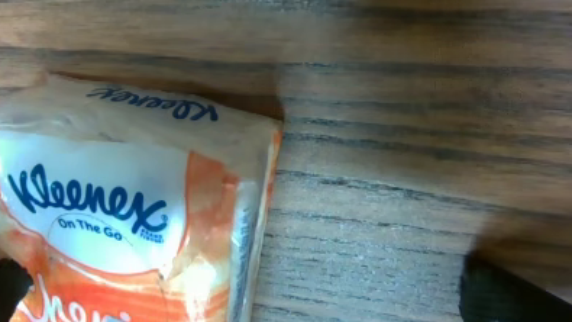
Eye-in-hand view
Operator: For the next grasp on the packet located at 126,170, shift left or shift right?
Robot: Left.
